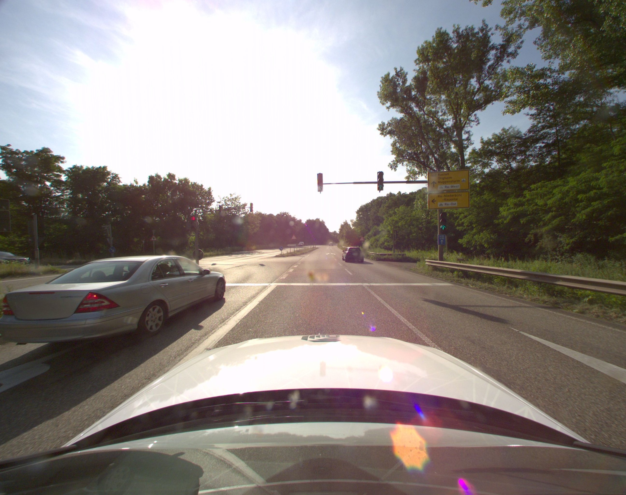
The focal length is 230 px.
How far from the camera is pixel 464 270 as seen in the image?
1092cm

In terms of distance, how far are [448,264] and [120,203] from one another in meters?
44.4

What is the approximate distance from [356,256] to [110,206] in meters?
37.3

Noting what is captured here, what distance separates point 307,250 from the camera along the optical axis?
4766cm

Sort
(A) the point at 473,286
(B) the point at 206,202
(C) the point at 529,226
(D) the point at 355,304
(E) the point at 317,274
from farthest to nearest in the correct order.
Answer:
(B) the point at 206,202, (C) the point at 529,226, (E) the point at 317,274, (A) the point at 473,286, (D) the point at 355,304

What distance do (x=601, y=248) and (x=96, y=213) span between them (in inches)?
2385

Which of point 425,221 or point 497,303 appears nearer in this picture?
point 497,303

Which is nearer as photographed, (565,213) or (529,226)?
(565,213)

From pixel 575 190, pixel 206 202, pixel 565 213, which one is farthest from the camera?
pixel 206 202

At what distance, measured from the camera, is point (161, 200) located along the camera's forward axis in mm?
40805

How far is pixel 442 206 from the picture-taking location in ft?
46.4

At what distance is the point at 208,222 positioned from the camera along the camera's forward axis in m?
49.9

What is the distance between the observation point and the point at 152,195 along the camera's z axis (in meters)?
39.5

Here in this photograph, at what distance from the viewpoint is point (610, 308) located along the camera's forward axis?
510cm

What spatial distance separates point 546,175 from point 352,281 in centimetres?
3815

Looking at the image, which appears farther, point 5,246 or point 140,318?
point 5,246

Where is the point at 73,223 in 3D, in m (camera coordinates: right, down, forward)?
(-37.39, -3.46, 35.83)

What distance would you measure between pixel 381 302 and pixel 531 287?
4973 mm

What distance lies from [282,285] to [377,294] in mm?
3696

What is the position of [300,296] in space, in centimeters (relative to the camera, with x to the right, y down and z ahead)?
(-51, 149, 701)

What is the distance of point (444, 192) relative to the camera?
46.9 feet

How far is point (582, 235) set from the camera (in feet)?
53.8

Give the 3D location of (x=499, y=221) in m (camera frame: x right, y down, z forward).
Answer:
(18.46, -2.46, 23.77)
